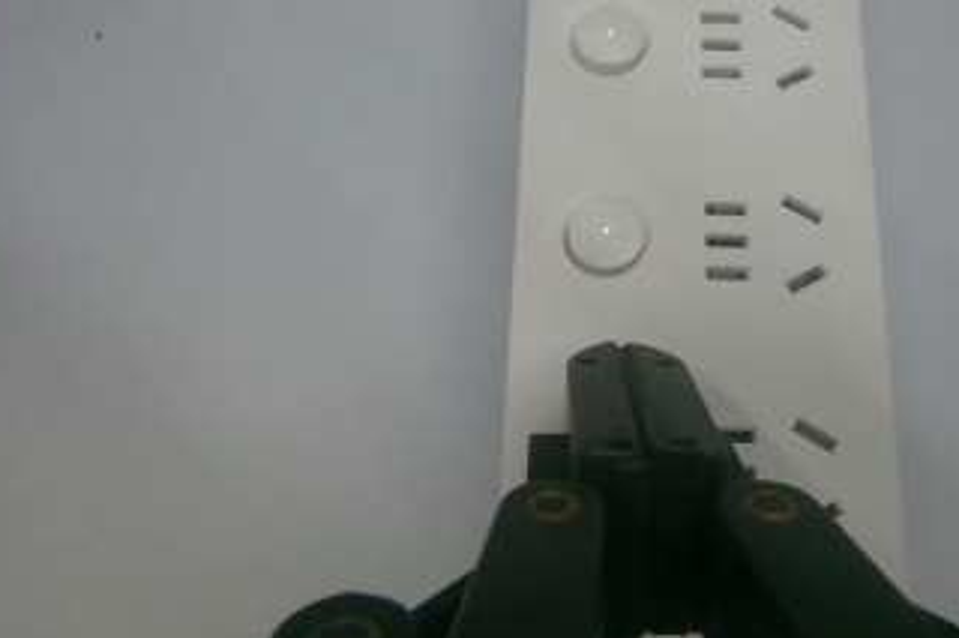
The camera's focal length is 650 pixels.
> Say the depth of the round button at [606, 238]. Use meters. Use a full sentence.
Looking through the camera, the round button at [606, 238] is about 0.125 meters away.
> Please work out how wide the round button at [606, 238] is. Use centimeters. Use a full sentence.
The width across the round button at [606, 238] works out to 1.5 centimeters.
